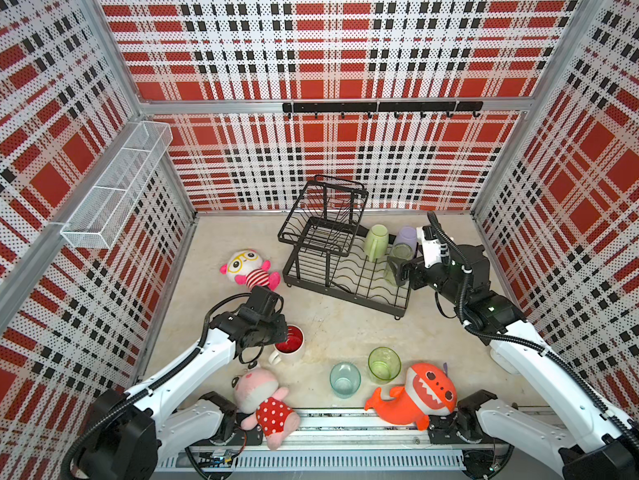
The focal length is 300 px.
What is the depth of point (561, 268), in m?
0.839
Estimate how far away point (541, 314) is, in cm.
91.6
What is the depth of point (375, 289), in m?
0.984
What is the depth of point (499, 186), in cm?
112.0
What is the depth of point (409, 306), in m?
0.910
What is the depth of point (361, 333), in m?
0.911
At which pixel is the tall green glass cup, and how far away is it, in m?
(397, 249), 0.916 m
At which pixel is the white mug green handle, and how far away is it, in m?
(376, 243), 0.991 m
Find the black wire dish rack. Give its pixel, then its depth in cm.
(329, 254), 81.3 cm
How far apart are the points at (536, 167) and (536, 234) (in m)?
0.208
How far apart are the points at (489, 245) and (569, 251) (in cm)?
37.2
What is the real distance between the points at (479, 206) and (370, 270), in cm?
55.8
